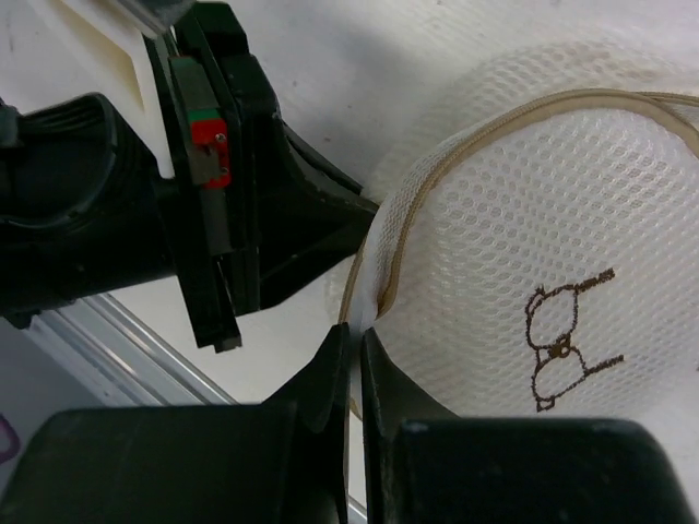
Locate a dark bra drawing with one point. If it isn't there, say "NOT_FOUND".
563,341
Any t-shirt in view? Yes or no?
No
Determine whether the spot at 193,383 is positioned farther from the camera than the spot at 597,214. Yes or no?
Yes
